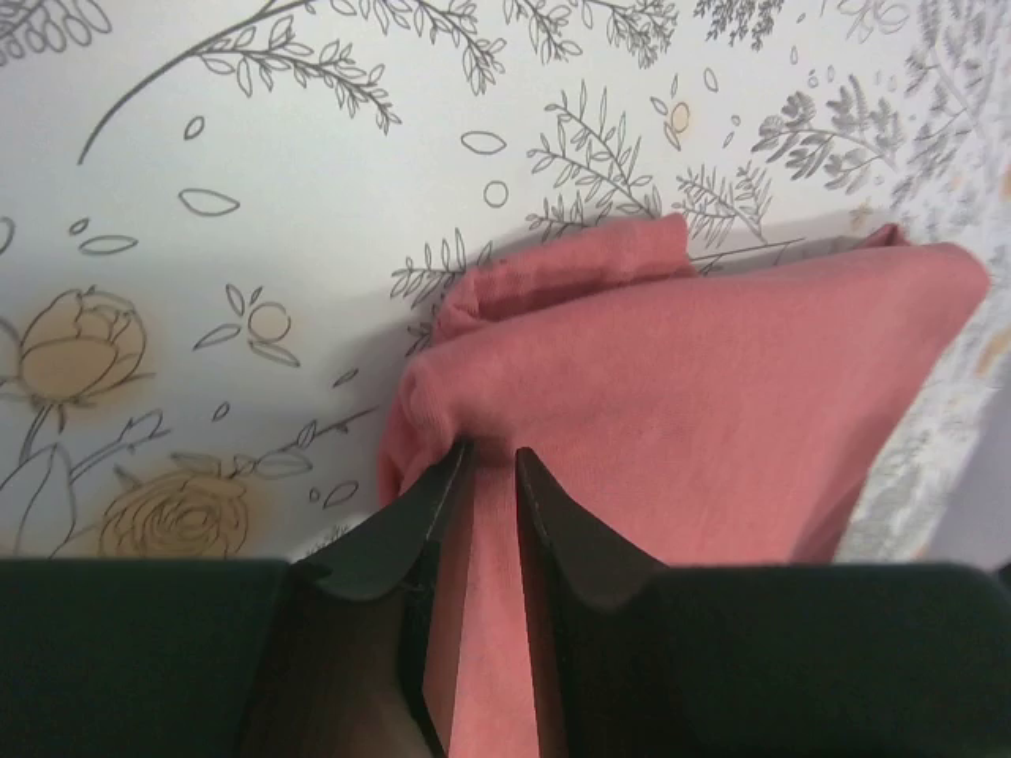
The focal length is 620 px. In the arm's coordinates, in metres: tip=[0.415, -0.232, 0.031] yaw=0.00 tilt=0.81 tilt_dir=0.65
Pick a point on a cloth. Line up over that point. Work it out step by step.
Cloth: at (717, 414)
Where the gripper would land: (487, 459)
Offset right in the image ≈ 0.085 m
Offset up in the image ≈ -0.011 m (as if seen from straight overhead; perspective puts the point's pixel above the landing spot)
Image right, in the arm's axes = (cos(yaw), sin(yaw)) = (cos(0.00), sin(0.00)) = (1.000, 0.000)
Image up, in the arm's axes = (-sin(yaw), cos(yaw)) = (0.000, 1.000)
Move = offset right · image right + offset up · image up = 0.085 · (1.000, 0.000) + (-0.011) · (0.000, 1.000) = (0.085, -0.011) m
New position = tip + move = (0.415, -0.232) + (0.085, -0.011) = (0.500, -0.243) m
Length of the move = √(0.085² + (-0.011)²) = 0.086 m
Lined up before the move (within 0.02 m)? 0.086 ≥ 0.02, so no
